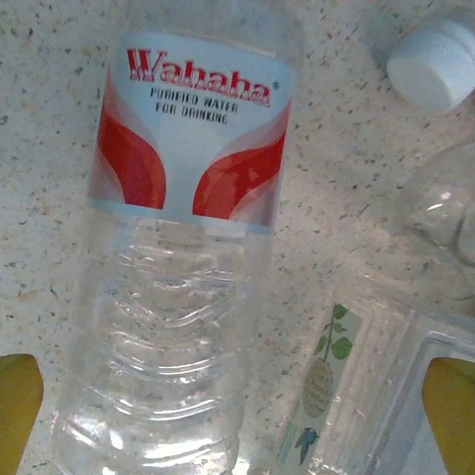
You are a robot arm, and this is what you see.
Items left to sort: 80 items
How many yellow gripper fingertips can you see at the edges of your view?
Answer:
Two
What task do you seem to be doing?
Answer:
Probably picking up or sorting plastic items
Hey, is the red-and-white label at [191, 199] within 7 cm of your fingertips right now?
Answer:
Yep
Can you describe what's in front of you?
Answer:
A clear plastic Wahaha water bottle lies on a pale speckled surface. To its right are a white cap, part of another clear object, and a clear plastic item with a green plant design on a strip. Yellow gripper tips show at the lower left and right edges.
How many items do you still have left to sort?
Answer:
80 items
